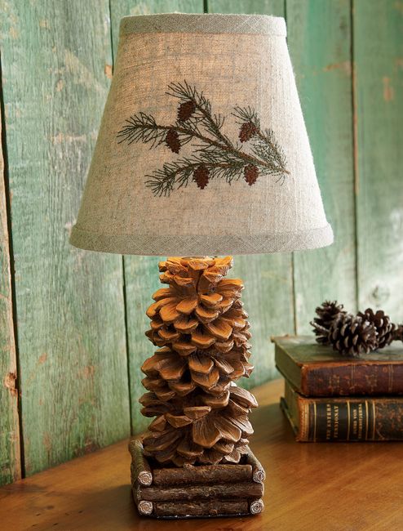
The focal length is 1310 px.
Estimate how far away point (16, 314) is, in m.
1.160
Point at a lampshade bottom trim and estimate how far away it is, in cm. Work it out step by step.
Pixel: (202, 243)
Endpoints: (73, 243), (332, 241)
Span in pixels = √((332 − 73)² + (243 − 241)²) = 259 px
Actual span ≈ 19.7 cm
Distance from the camera = focal length × actual span / span in pixels = 1310 × 19.7 / 259 = 99.6 cm
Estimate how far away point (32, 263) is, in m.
1.169
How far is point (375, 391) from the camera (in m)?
1.237
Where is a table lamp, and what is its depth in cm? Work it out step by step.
Pixel: (188, 209)
Endpoints: (192, 515), (205, 17)
Span in pixels = √((205 − 192)² + (515 − 17)²) = 498 px
Actual span ≈ 38.5 cm
Distance from the camera = focal length × actual span / span in pixels = 1310 × 38.5 / 498 = 101.3 cm
